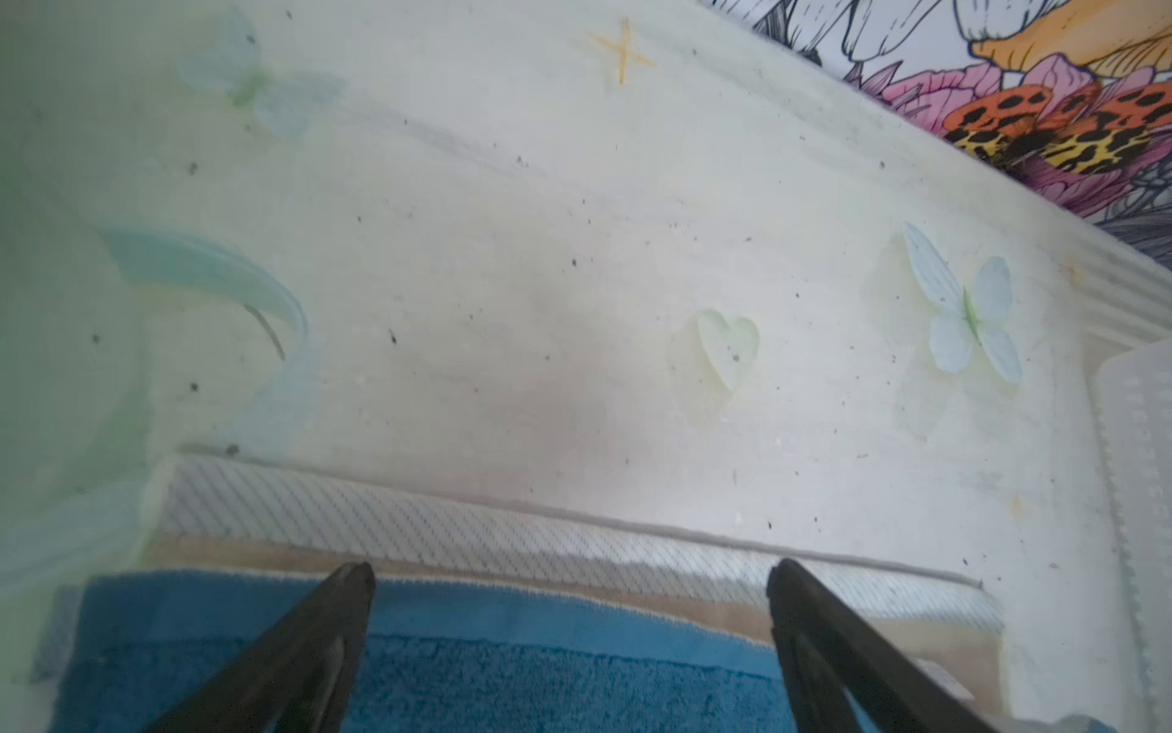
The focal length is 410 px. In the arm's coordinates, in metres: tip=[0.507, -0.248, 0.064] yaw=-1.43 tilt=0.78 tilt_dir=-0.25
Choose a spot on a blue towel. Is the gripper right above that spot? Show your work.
Blue towel: pixel (444, 686)
Spot straight below the gripper: (519, 552)
Offset right in the image: about -0.022 m
Offset up in the image: about -0.032 m
Image right, in the arm's axes = (cos(yaw), sin(yaw)) = (cos(-1.43), sin(-1.43)) = (0.140, -0.990)
Image up, in the arm's axes = (-sin(yaw), cos(yaw)) = (0.990, 0.140)
Move = offset right * image right + offset up * image up = -0.022 * (0.140, -0.990) + (-0.032) * (0.990, 0.140) = (-0.035, 0.017) m
New position = tip + move = (0.507, -0.248) + (-0.035, 0.017) = (0.472, -0.231) m
Length of the move = sqrt((-0.035)^2 + 0.017^2) = 0.039 m
Lined up (within 0.02 m)? 0.039 >= 0.02, so no
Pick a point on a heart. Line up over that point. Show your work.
Heart: pixel (728, 349)
Spot straight below the gripper: (519, 552)
Offset right in the image: about 0.092 m
Offset up in the image: about 0.071 m
Image right, in the arm's axes = (cos(yaw), sin(yaw)) = (cos(-1.43), sin(-1.43)) = (0.140, -0.990)
Image up, in the arm's axes = (-sin(yaw), cos(yaw)) = (0.990, 0.140)
Move = offset right * image right + offset up * image up = 0.092 * (0.140, -0.990) + 0.071 * (0.990, 0.140) = (0.083, -0.081) m
New position = tip + move = (0.507, -0.248) + (0.083, -0.081) = (0.590, -0.329) m
Length of the move = sqrt(0.083^2 + (-0.081)^2) = 0.116 m
Already lined up (within 0.02 m)? 0.116 >= 0.02, so no
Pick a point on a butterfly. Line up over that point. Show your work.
Butterfly: pixel (963, 310)
Spot straight below the gripper: (519, 552)
Offset right in the image: about 0.271 m
Offset up in the image: about 0.107 m
Image right, in the arm's axes = (cos(yaw), sin(yaw)) = (cos(-1.43), sin(-1.43)) = (0.140, -0.990)
Image up, in the arm's axes = (-sin(yaw), cos(yaw)) = (0.990, 0.140)
Move = offset right * image right + offset up * image up = 0.271 * (0.140, -0.990) + 0.107 * (0.990, 0.140) = (0.144, -0.253) m
New position = tip + move = (0.507, -0.248) + (0.144, -0.253) = (0.651, -0.501) m
Length of the move = sqrt(0.144^2 + (-0.253)^2) = 0.291 m
Already lined up (within 0.02 m)? 0.291 >= 0.02, so no
